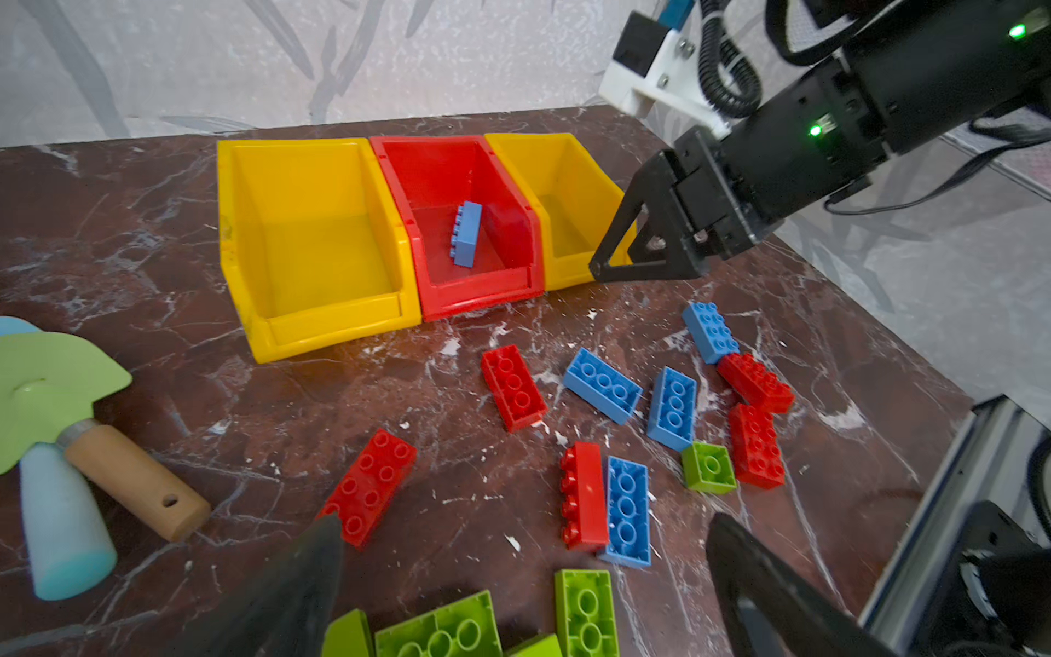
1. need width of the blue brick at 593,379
37 mm
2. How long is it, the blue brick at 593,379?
67 mm
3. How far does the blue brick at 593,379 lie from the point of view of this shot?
332 mm
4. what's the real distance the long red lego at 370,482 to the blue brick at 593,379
193 mm
